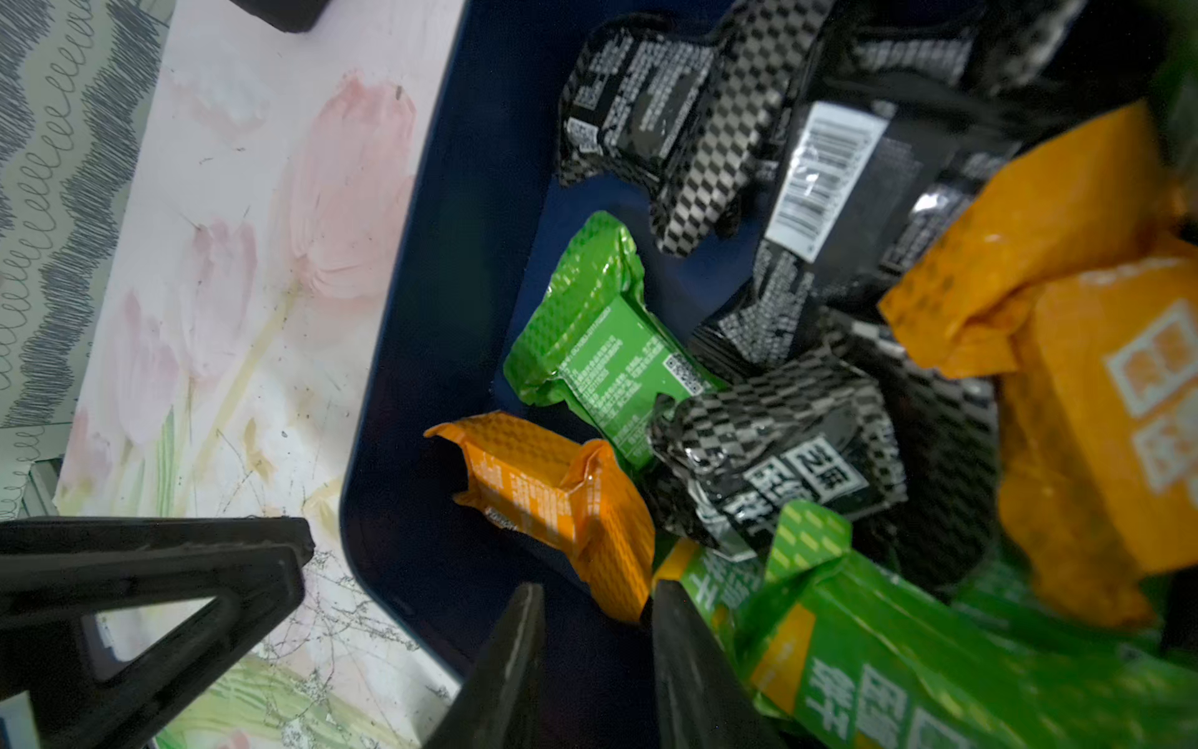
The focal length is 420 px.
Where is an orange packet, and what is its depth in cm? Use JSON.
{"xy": [551, 487], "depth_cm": 11.9}
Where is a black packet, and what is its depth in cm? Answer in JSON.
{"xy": [792, 435], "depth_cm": 8.8}
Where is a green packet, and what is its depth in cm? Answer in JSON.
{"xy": [596, 354], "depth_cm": 13.0}
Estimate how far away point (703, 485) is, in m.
0.097
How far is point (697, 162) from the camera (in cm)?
11.2
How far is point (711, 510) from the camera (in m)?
0.095
